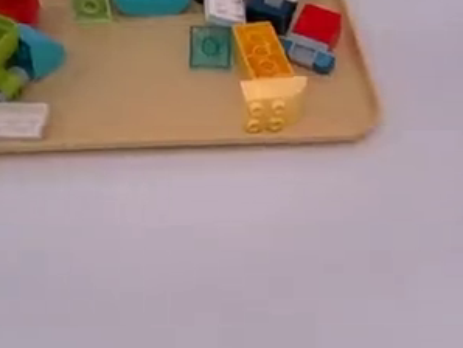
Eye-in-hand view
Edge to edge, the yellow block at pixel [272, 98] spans 4.1 cm.
